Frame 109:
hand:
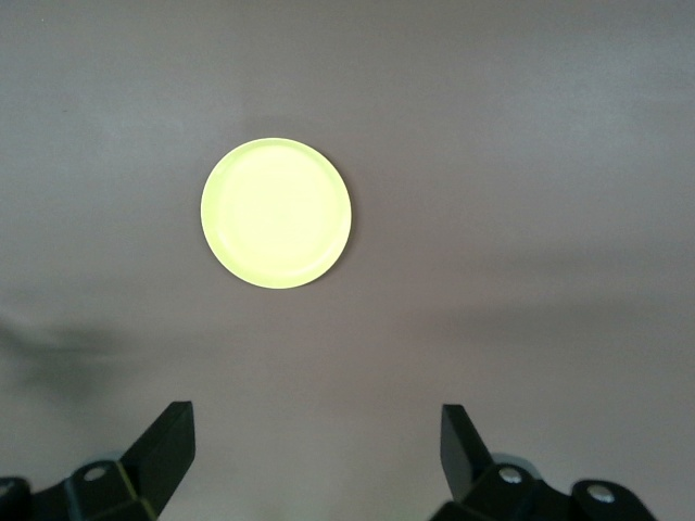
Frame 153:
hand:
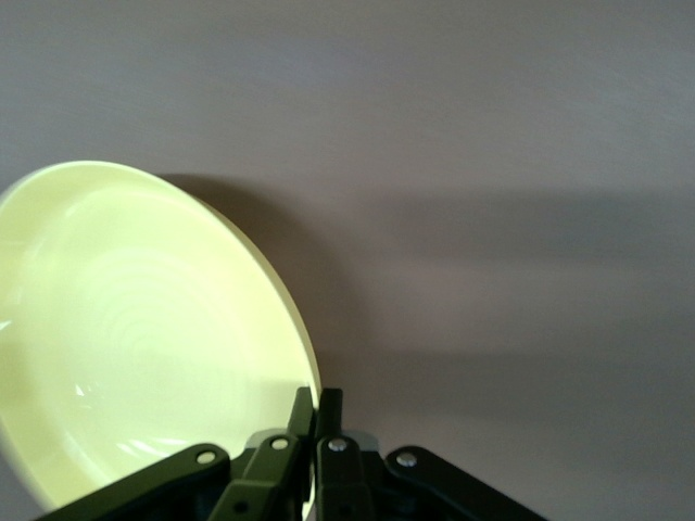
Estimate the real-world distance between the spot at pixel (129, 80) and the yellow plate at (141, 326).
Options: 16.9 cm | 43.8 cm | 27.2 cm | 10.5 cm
10.5 cm
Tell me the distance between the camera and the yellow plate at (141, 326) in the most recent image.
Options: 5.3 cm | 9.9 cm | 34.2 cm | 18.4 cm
18.4 cm
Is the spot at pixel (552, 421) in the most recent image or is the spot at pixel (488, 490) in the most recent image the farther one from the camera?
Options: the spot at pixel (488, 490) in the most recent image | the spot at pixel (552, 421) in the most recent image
the spot at pixel (552, 421) in the most recent image
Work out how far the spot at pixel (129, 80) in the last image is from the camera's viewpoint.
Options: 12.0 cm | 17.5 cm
17.5 cm
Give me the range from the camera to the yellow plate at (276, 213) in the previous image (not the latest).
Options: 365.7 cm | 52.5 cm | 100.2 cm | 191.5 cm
52.5 cm
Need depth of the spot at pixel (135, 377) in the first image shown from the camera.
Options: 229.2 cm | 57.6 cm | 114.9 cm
57.6 cm
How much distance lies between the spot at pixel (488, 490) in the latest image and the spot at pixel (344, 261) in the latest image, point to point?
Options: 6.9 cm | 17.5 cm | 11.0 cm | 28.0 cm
11.0 cm
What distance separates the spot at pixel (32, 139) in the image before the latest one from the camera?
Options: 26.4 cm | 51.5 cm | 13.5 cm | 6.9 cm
51.5 cm
